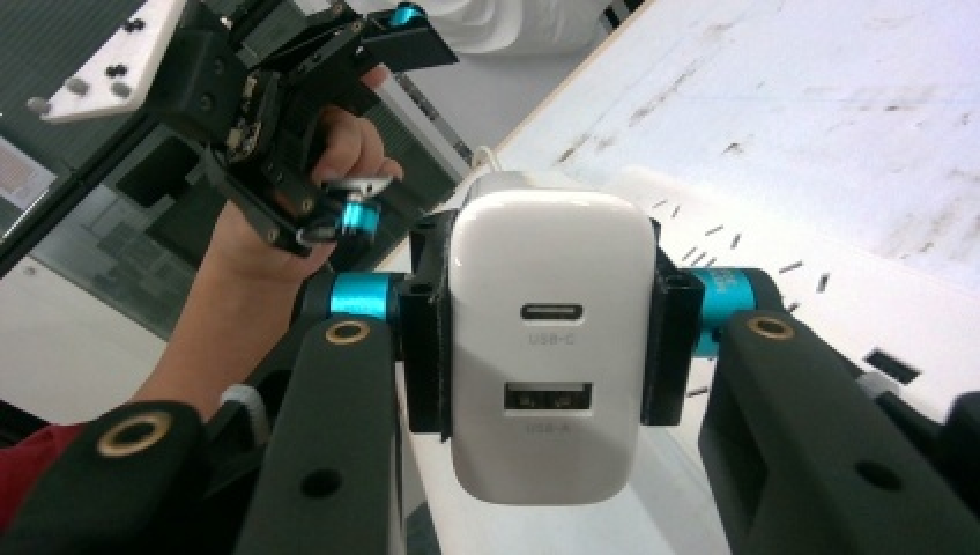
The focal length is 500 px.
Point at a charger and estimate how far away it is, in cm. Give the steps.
Pixel: (553, 248)
Opposite edges: (451, 338), (646, 338)
Span in the image = 646 - 451 = 195 px
Physical span ~ 3.3 cm
Depth = focal length * physical span / span in the image = 500 * 3.3 / 195 = 8.5 cm
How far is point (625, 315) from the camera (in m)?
0.085
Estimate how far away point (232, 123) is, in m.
0.245
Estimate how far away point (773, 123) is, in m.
0.281
